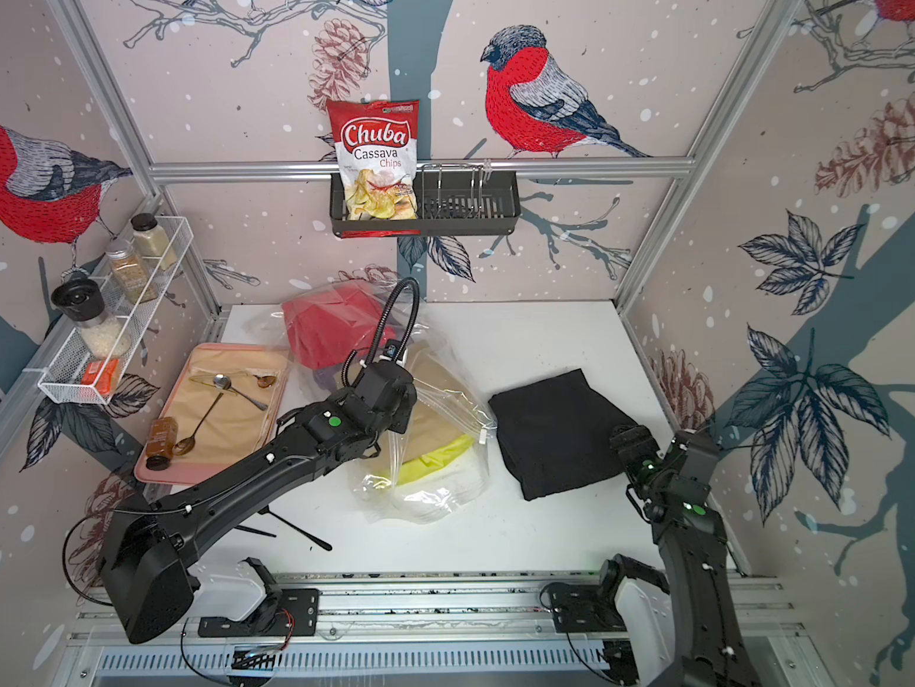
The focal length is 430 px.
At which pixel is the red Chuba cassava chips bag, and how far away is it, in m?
(376, 141), 0.834 m
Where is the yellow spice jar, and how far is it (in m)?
(151, 240), 0.818 m
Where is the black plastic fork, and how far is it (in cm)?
(327, 547), 82.3 cm
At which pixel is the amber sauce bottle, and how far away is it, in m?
(163, 432), 0.932 m
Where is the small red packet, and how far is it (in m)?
(99, 377), 0.641 m
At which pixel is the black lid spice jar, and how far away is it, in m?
(82, 300), 0.648 m
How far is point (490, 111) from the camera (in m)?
0.896
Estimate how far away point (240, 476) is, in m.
0.474
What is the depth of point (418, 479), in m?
0.895
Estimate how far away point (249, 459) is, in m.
0.493
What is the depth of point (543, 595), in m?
0.752
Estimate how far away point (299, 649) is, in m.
0.715
